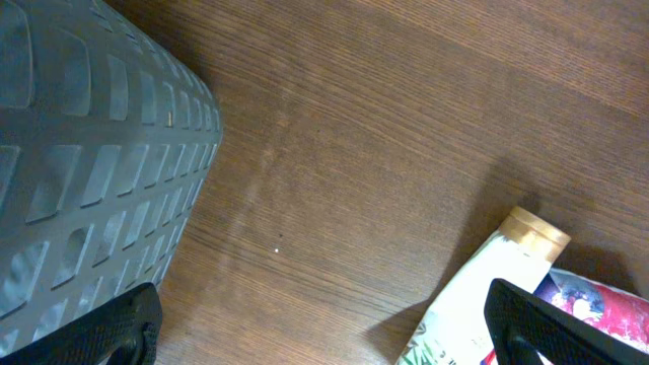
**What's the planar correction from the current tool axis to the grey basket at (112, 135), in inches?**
Left by 3.2 inches / up by 1.3 inches.

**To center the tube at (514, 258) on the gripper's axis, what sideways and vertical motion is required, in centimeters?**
Right by 15.6 centimeters / down by 10.1 centimeters.

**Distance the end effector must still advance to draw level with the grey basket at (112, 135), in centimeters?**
5.0 centimeters.

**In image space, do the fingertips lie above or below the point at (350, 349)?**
Above.

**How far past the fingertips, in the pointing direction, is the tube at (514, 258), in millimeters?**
144 millimeters.

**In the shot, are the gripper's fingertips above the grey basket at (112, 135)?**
No.

